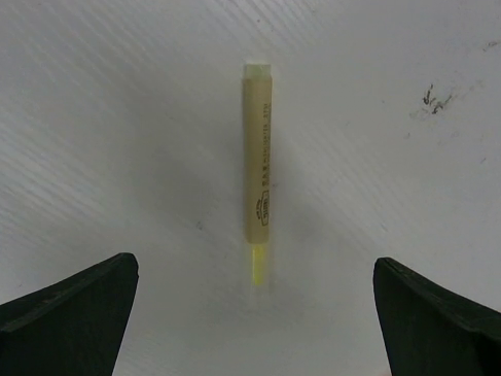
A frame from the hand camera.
<question>Let's figure out how wide the yellow highlighter located at 258,170 is. Answer in centimeters. Leave out the unit.</question>
<answer>1.2</answer>
<question>Please estimate the real-world length of the yellow highlighter located at 258,170, taking its longest visible dimension. Answer in centimeters. Leave out the unit.</question>
<answer>11.0</answer>
<question>I want to know how far the yellow highlighter located at 258,170 is from the camera. Answer in centimeters. Leave out the unit.</question>
<answer>18.4</answer>
